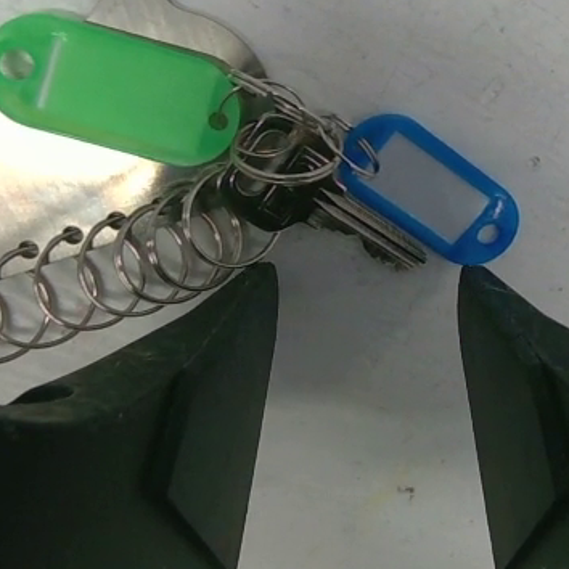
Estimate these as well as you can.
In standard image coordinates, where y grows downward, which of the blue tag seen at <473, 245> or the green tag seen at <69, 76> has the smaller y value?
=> the green tag
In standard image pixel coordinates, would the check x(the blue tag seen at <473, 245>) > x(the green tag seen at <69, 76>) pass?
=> yes
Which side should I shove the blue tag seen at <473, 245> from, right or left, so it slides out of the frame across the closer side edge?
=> left
